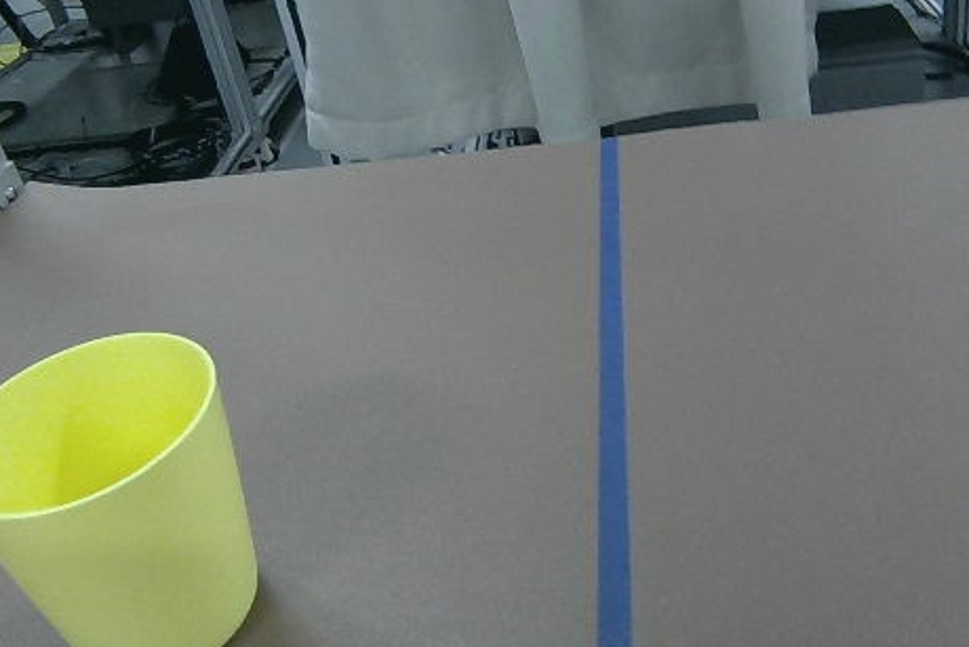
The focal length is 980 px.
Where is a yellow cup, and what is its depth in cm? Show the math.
Location: (91, 471)
Endpoints: (29, 369), (238, 622)
Apparent span = sqrt((238 - 29)^2 + (622 - 369)^2) = 328 px
Real span ≈ 10.4 cm
Depth = focal length * real span / apparent span = 980 * 10.4 / 328 = 31.1 cm
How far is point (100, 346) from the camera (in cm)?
31.8
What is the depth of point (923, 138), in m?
0.518
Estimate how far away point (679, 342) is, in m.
0.410
